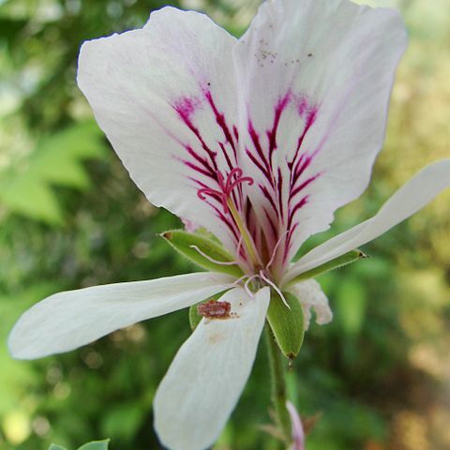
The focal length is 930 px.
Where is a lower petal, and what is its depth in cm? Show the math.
Pixel: (104, 310)
Edges: (8, 338), (230, 277)
Size in the image = sqrt((230 - 8)^2 + (338 - 277)^2) = 230 px
True size: about 1.9 cm
Distance = focal length * true size / size in the image = 930 * 1.9 / 230 = 7.7 cm
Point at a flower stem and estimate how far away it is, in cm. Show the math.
Pixel: (278, 385)
Edges: (267, 322), (287, 444)
Size in the image = sqrt((287 - 267)^2 + (444 - 322)^2) = 124 px
True size: about 1.1 cm
Distance = focal length * true size / size in the image = 930 * 1.1 / 124 = 8.3 cm
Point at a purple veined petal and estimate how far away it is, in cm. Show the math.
Pixel: (170, 111)
Edges: (142, 30), (230, 247)
Size in the image = sqrt((230 - 142)^2 + (247 - 30)^2) = 234 px
True size: about 2.0 cm
Distance = focal length * true size / size in the image = 930 * 2.0 / 234 = 7.9 cm
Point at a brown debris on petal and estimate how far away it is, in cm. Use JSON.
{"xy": [215, 309], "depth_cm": 7.9}
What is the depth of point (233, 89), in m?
0.08
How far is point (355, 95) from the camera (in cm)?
7.3
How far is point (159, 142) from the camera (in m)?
0.08
